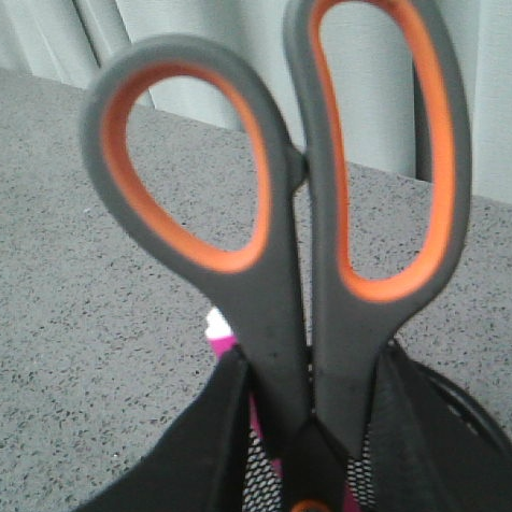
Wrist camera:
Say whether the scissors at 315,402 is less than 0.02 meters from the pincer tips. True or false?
True.
